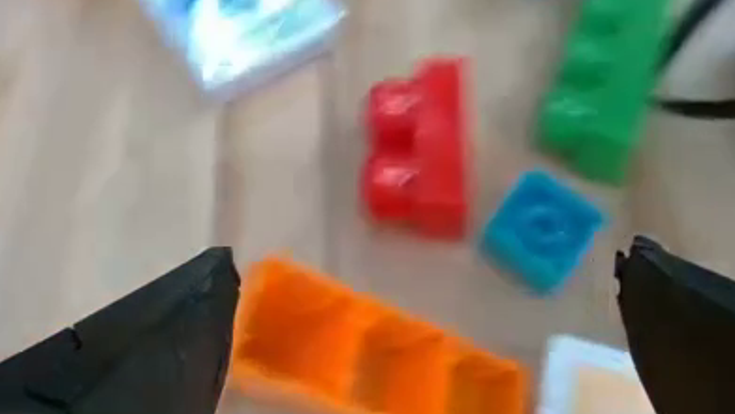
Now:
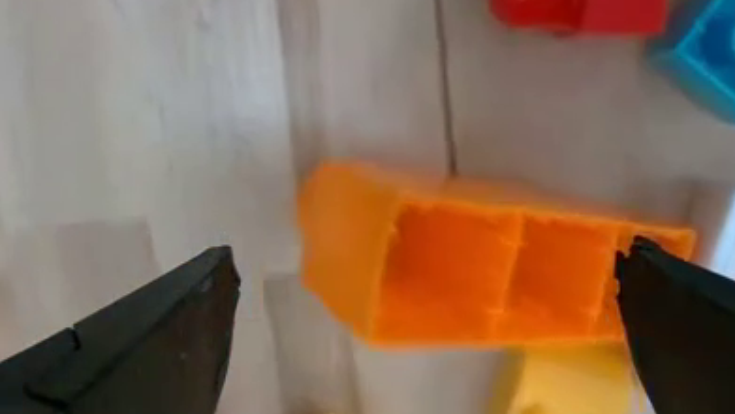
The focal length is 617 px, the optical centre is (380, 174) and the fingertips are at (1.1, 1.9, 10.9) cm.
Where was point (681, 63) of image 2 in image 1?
[496, 235]
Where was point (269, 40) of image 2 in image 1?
[204, 236]
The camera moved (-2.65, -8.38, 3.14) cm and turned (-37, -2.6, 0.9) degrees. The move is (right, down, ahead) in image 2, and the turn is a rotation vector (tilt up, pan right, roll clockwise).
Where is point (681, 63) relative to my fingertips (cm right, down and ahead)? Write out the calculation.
In image 1: (496, 235)
Lens distortion: small
Corrected for the turn = (496, 235) rotated by (37, 2.6, -0.9) degrees = (546, -206)
Shift in y = -206 - 63 = -269 px
Pixels from centre = -206 - 174 = -380 px
Depth = (focal length * move down - pixels from centre * move ahead) / shift = (617 * (-8.38) - (-380) * 3.14) / (-269) = (-5170.46 - (-1193.2)) / (-269) = -3977.26 / (-269) = 14.8 cm
Right of the camera = (x - centre x) * depth / focal length = (681 - 380) * 14.8 / 617 = 7.2 cm
Down from the camera = (y - centre y) * depth / focal length = (63 - 174) * 14.8 / 617 = -2.7 cm
From the fingertips = (right, down, depth) - fingertips = (7.2, -2.7, 14.8) - (1.1, 1.9, 10.9) = (6.1, -4.6, 3.9) cm
Is that point where the fingertips would close? no
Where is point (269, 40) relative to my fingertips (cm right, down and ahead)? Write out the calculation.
In image 1: (204, 236)
Lens distortion: small
Corrected for the turn = (204, 236) rotated by (37, 2.6, -0.9) degrees = (207, -195)
Shift in y = -195 - 40 = -235 px
Pixels from centre = -195 - 174 = -369 px
Depth = (focal length * move down - pixels from centre * move ahead) / shift = (617 * (-8.38) - (-369) * 3.14) / (-235) = (-5170.46 - (-1158.66)) / (-235) = -4011.8 / (-235) = 17.1 cm
Right of the camera = (x - centre x) * depth / focal length = (269 - 380) * 17.1 / 617 = -3.1 cm
Down from the camera = (y - centre y) * depth / focal length = (40 - 174) * 17.1 / 617 = -3.7 cm
From the fingertips = (right, down, depth) - fingertips = (-3.1, -3.7, 17.1) - (1.1, 1.9, 10.9) = (-4.2, -5.6, 6.2) cm
Is that point where the fingertips would close? no
